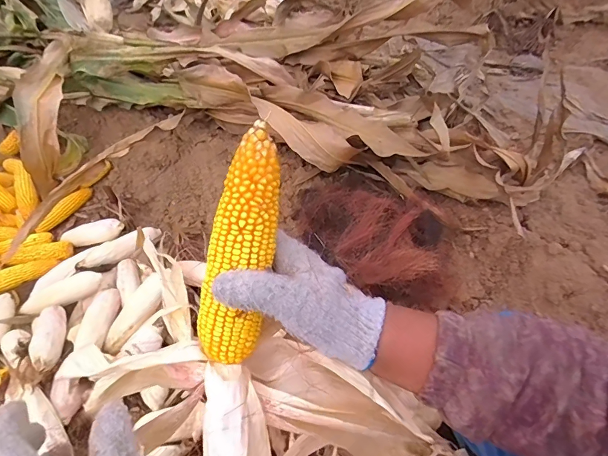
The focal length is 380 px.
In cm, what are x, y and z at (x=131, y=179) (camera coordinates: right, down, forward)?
(-52.8, -14.7, 117.4)

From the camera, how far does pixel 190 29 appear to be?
1.241 meters

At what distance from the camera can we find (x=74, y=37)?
3.697ft

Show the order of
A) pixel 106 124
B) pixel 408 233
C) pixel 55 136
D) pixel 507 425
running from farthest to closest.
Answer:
pixel 106 124, pixel 55 136, pixel 408 233, pixel 507 425

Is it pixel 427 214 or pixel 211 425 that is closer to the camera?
pixel 211 425

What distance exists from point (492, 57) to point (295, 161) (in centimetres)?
102.5

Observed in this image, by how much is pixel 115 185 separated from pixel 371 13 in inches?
35.06

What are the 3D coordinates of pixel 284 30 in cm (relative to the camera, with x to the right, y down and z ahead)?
(-5.6, -58.5, 113.9)

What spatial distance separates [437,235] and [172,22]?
167.0 centimetres

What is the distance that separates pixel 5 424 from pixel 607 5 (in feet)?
7.691

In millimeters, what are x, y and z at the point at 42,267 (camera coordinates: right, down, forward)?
(-685, 104, 1006)

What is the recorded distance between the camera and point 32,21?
1.425 meters

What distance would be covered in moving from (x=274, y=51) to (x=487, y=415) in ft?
3.535

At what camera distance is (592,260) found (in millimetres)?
820

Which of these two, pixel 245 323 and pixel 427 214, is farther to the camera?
pixel 427 214

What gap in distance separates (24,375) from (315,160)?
2.336ft

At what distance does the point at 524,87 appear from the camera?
1.368 meters

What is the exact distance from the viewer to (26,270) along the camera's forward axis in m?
0.996

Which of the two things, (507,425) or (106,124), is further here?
(106,124)

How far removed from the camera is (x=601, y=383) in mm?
276

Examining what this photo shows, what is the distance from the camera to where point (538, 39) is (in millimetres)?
1573

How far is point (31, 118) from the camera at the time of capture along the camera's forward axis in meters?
1.007

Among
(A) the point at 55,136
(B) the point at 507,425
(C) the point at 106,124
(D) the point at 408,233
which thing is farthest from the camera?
(C) the point at 106,124
